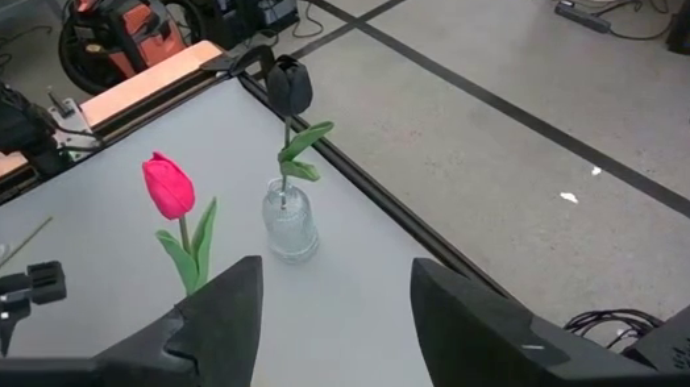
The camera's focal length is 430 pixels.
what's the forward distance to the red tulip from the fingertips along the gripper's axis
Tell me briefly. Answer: 0.169 m in the pointing direction.
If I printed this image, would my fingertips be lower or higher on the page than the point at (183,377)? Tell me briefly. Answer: In the image, the fingertips appear higher than the point at (183,377).
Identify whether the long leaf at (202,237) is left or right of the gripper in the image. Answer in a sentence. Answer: It's left for the long leaf at (202,237).
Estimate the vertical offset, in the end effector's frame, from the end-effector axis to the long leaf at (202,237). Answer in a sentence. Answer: It's 0.080 m down in the gripper's frame.
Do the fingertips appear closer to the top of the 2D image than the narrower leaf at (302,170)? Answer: No.
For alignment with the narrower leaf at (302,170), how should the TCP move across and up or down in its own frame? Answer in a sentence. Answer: Go 0.009 m left and 0.059 m down.
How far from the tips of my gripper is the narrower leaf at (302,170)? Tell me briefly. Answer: 0.291 m.
